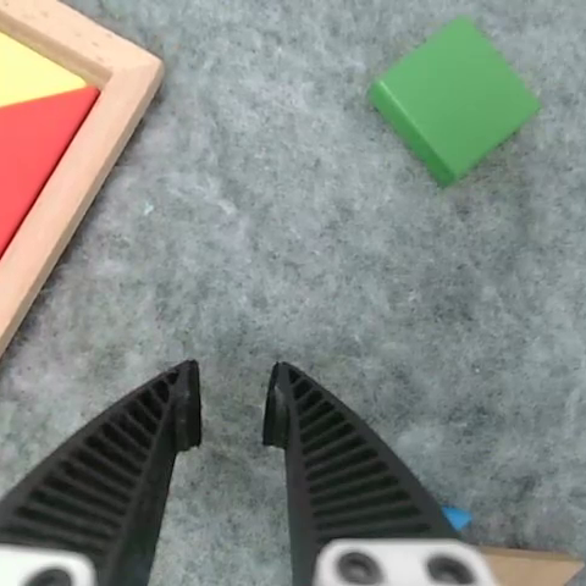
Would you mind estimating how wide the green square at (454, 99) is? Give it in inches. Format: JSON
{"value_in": 1.4}

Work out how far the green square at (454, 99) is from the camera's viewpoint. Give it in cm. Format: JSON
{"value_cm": 15.5}

